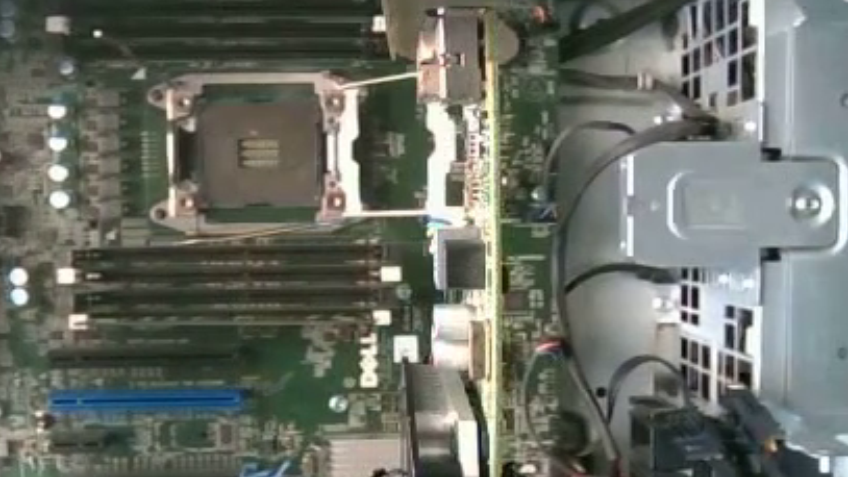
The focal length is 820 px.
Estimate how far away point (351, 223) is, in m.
0.391
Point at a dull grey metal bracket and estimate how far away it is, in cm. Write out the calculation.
Pixel: (709, 203)
Edge pixels: (629, 206), (839, 201)
Span in the image = √((839 - 629)² + (206 - 201)²) = 210 px
True span ≈ 8.4 cm
Depth = focal length · true span / span in the image = 820 · 8.4 / 210 = 32.8 cm
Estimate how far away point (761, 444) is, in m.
0.315
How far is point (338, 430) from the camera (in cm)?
39.8
